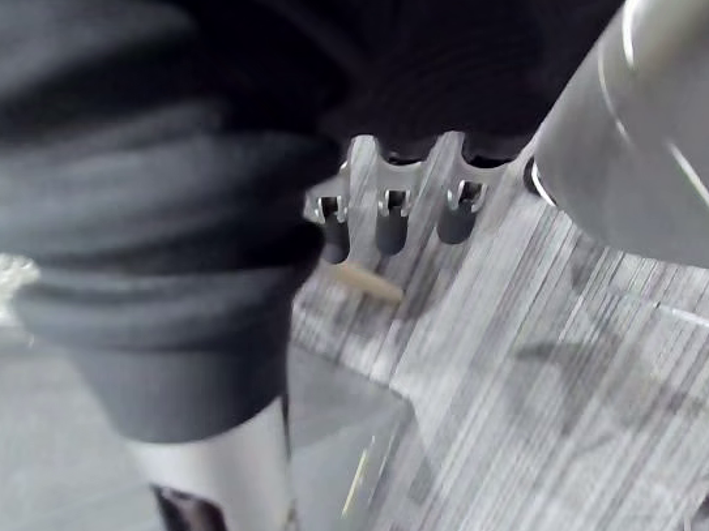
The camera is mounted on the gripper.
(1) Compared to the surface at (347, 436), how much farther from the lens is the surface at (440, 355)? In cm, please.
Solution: Roughly 12.8 centimetres
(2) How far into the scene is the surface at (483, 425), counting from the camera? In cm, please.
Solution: Roughly 56.0 centimetres
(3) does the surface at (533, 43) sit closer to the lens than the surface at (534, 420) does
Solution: Yes
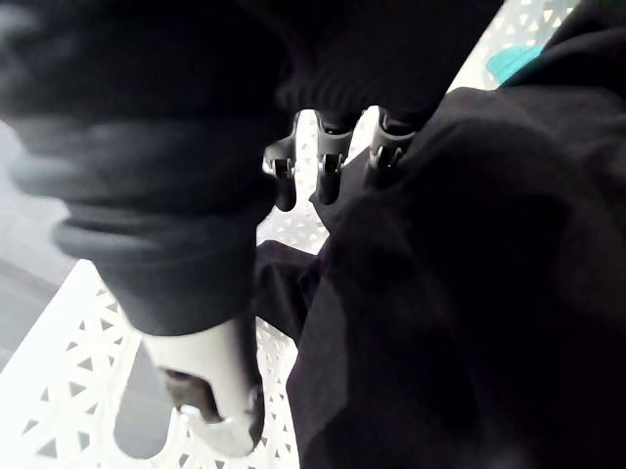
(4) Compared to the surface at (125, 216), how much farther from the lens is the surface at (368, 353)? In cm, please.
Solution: Roughly 6.8 centimetres
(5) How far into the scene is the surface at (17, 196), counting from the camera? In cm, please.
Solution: Roughly 28.0 centimetres
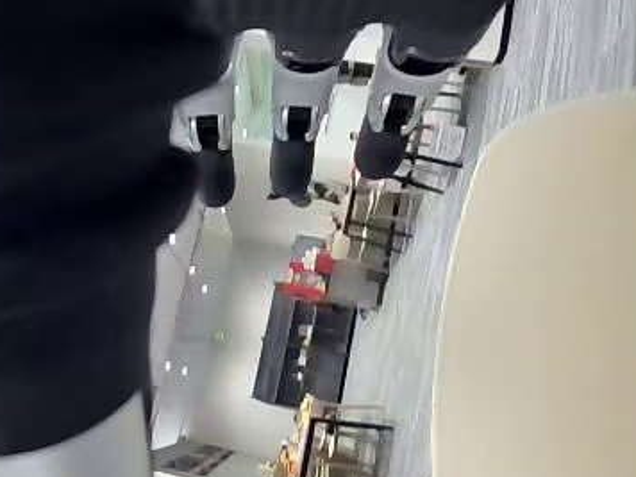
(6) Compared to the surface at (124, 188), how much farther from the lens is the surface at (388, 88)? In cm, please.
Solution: Roughly 8.7 centimetres
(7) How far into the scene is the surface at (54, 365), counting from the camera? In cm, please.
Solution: Roughly 5.9 centimetres
